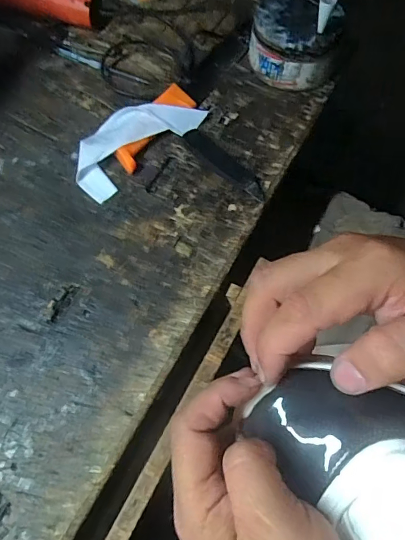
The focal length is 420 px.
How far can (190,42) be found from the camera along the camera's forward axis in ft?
1.673

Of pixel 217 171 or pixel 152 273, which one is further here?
pixel 217 171

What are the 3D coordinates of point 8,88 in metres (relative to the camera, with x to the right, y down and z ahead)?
(-0.214, -0.200, 0.461)

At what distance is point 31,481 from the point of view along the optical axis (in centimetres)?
32.5

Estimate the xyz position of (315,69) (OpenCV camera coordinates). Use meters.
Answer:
(0.124, -0.220, 0.457)

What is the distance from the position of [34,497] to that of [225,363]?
7.29 inches

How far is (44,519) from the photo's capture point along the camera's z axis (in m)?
0.315

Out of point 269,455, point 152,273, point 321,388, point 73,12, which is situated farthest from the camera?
point 73,12

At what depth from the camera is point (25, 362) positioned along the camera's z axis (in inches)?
14.10

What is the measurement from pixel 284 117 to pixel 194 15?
7.60 inches

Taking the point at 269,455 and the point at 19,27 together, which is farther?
the point at 19,27

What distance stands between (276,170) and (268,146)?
0.106 ft

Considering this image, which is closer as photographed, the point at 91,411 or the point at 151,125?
the point at 91,411

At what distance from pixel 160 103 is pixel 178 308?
225 mm

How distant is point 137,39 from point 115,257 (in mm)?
292

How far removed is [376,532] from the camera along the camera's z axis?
17.6cm

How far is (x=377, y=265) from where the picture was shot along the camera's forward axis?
0.187 metres

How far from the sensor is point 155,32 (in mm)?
516

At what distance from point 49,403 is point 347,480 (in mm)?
251

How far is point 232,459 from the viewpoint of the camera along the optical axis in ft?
0.608

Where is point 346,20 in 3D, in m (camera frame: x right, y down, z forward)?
(0.160, -0.278, 0.465)

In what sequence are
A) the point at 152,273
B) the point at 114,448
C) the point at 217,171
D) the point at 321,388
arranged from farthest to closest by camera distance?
1. the point at 217,171
2. the point at 152,273
3. the point at 114,448
4. the point at 321,388

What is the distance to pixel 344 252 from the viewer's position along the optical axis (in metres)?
0.204
